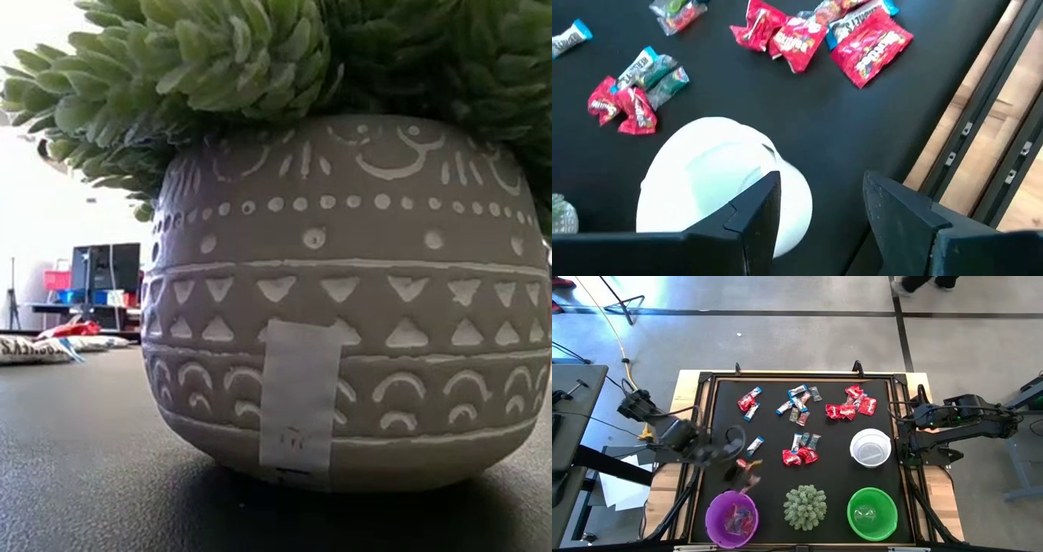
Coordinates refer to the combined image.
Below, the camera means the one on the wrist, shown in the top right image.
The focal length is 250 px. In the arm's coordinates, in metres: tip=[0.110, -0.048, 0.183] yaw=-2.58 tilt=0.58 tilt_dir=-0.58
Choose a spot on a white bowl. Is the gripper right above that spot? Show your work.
White bowl: pixel (709, 188)
Going straight down, the gripper lands at: (854, 179)
Error right in the image ≈ -0.161 m
Error up in the image ≈ -0.011 m
Image right, in the arm's axes = (cos(yaw), sin(yaw)) = (cos(-2.58), sin(-2.58)) = (-0.846, -0.533)
Image up, in the arm's axes = (-sin(yaw), cos(yaw)) = (0.533, -0.846)
Move = error right × image right + error up × image up = -0.161 × (-0.846, -0.533) + (-0.011) × (0.533, -0.846) = (0.130, 0.095) m
New position = tip + move = (0.110, -0.048) + (0.130, 0.095) = (0.240, 0.047) m
Distance to move = √(0.130² + 0.095²) = 0.161 m
Lined up (within 0.02 m)? 0.161 ≥ 0.02, so no
